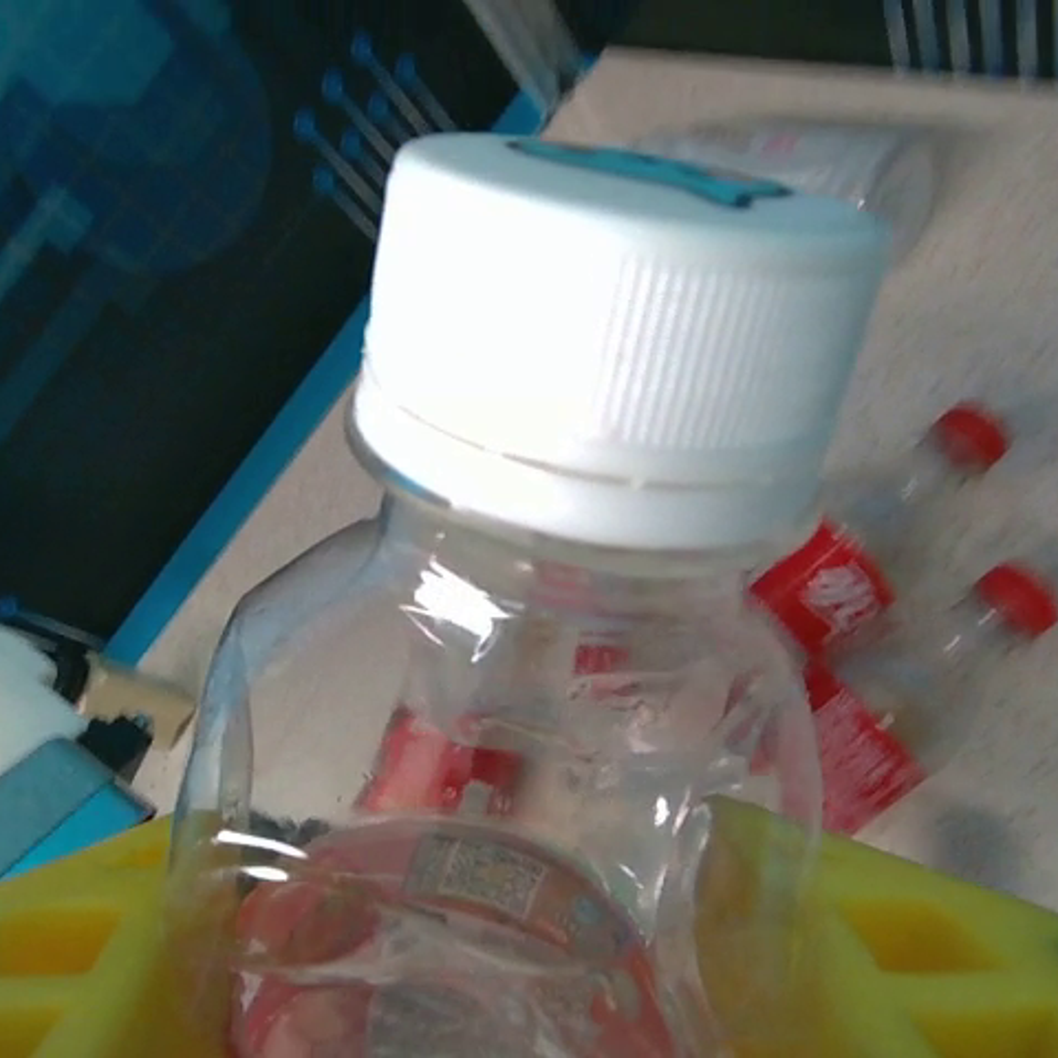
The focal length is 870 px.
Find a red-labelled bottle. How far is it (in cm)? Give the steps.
Pixel: (889, 704)
Edge pixels: (885, 633), (962, 739)
Apparent size = √((962 − 885)² + (739 − 633)²) = 131 px
Real size ≈ 5.5 cm
Distance = focal length × real size / apparent size = 870 × 5.5 / 131 = 36.5 cm
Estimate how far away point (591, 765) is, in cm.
7.1
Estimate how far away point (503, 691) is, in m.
0.072
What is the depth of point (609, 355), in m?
0.064
